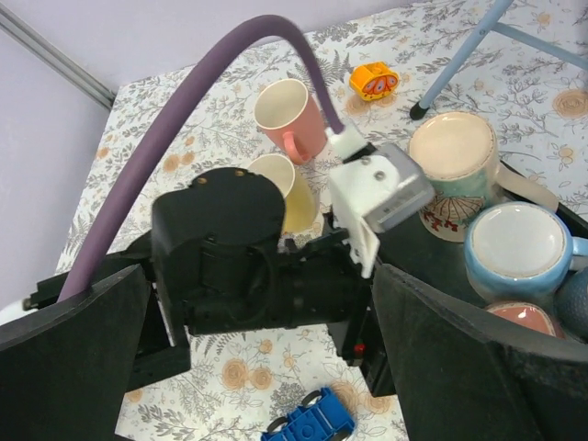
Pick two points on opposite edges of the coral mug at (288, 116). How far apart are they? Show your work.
True span ≈ 11.8 cm
Edge pixels: (268, 86), (314, 155)
Span in pixels = √((314 − 268)² + (155 − 86)²) = 83 px
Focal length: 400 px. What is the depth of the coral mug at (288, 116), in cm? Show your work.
Distance = focal length × true span / span in pixels = 400 × 11.8 / 83 = 56.9 cm
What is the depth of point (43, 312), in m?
0.096
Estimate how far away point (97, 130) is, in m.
0.971
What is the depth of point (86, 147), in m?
0.940
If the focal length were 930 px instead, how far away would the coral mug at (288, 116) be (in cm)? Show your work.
Distance = focal length × true span / span in pixels = 930 × 11.8 / 83 = 132.2 cm
